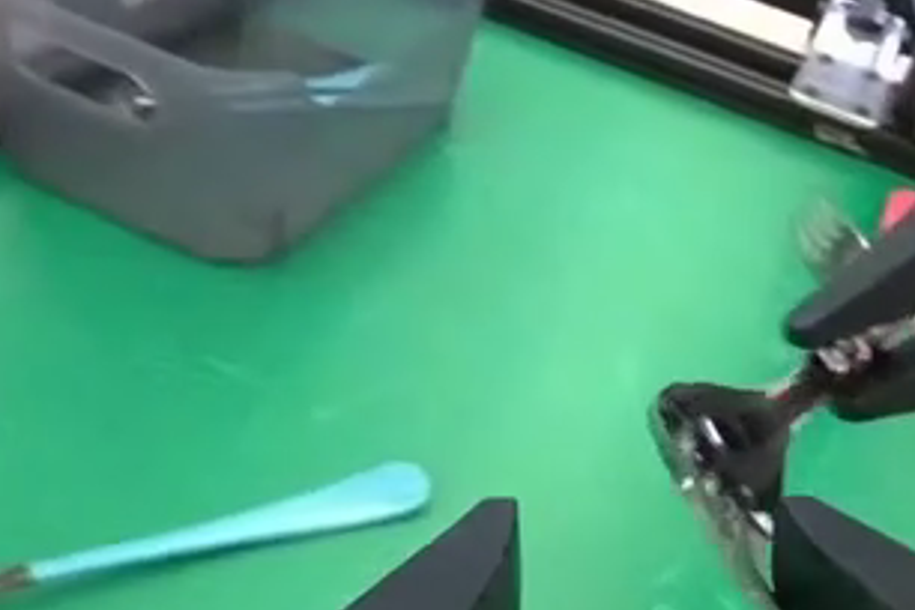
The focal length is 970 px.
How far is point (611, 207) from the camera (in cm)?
44.3
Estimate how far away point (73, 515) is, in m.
0.268
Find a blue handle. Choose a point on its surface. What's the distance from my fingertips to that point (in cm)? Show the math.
Where the fingertips would meet: at (650, 543), depth ≈ 11.0 cm
Blue handle: at (375, 497), depth ≈ 29.2 cm
Ahead = object depth − fingertip depth = 29.2 − 11.0 = 18.2 cm
Right of the fingertips ≈ -6.6 cm
Down from the fingertips ≈ 1.8 cm
Distance = √(ahead² + right² + down²) = √(18.2² + (-6.6)² + 1.8²) = 19.4 cm
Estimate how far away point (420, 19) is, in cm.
44.5
